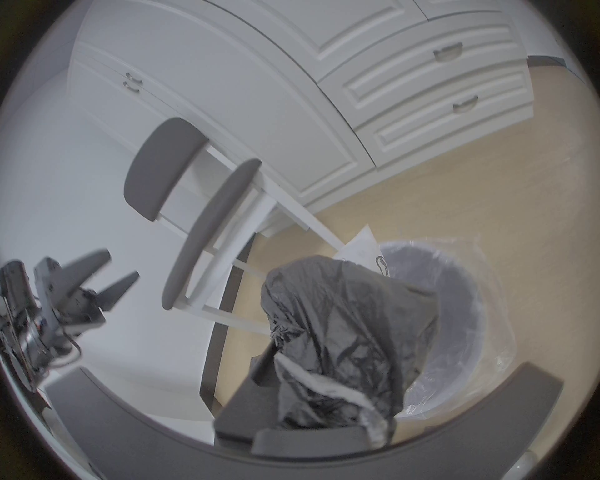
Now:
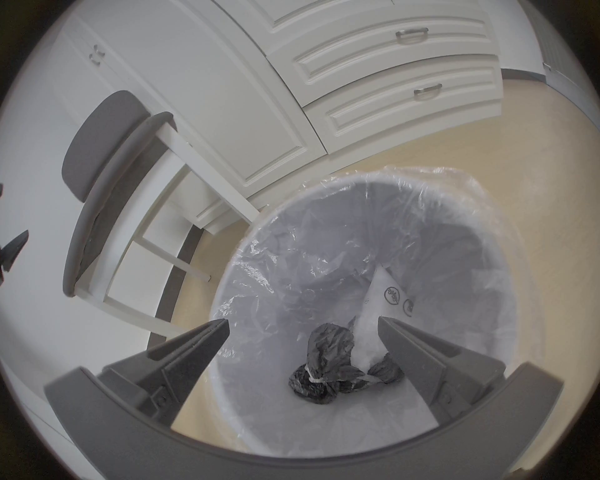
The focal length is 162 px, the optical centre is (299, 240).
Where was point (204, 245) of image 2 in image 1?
[259, 246]
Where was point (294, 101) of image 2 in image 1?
[345, 123]
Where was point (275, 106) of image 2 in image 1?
[327, 128]
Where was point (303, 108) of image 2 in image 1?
[354, 129]
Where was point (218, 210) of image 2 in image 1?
[274, 217]
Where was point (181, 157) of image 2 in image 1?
[273, 196]
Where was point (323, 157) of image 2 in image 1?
[371, 169]
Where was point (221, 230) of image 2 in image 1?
[275, 233]
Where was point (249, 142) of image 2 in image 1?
[305, 160]
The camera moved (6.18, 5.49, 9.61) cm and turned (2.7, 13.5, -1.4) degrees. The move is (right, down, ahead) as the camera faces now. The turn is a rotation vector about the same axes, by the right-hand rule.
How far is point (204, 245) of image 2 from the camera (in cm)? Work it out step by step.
In image 1: (259, 246)
Lens distortion: too large to triangulate
Estimated depth ≈ 92.5 cm
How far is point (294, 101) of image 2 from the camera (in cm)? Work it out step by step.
In image 1: (345, 123)
Lens distortion: too large to triangulate
Estimated depth ≈ 38.6 cm
